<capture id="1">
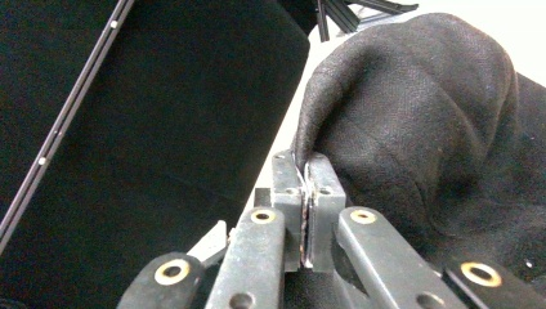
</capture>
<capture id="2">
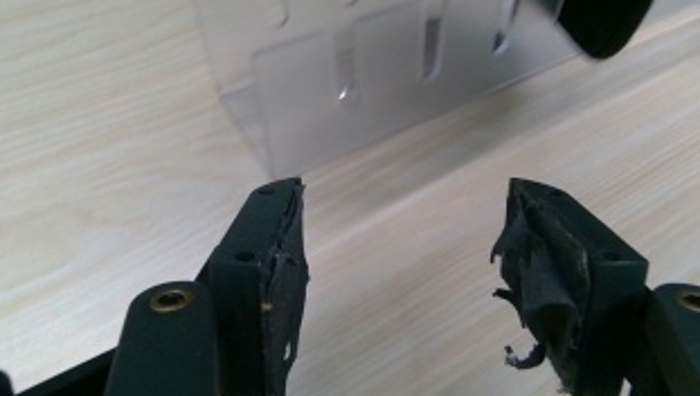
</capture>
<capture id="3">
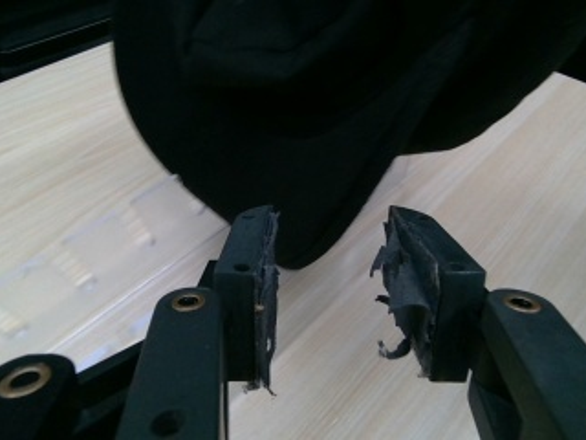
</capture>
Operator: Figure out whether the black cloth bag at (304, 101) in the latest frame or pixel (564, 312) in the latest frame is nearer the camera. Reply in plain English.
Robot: Should be the black cloth bag at (304, 101) in the latest frame.
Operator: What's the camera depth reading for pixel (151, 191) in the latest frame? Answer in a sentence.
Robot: That's 22.0 cm.
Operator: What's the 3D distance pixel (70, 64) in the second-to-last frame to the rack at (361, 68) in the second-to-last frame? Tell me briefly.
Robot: roughly 17.0 cm
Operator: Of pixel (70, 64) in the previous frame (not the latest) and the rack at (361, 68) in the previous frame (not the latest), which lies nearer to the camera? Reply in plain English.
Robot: The rack at (361, 68) in the previous frame (not the latest), I think.
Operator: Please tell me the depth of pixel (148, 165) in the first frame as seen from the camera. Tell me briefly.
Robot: About 120.8 cm from the camera.
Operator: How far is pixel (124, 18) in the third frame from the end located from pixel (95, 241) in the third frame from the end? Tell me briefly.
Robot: Straight line: 89.7 cm.
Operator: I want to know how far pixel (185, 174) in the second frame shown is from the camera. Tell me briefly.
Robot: 21.5 cm from the camera.
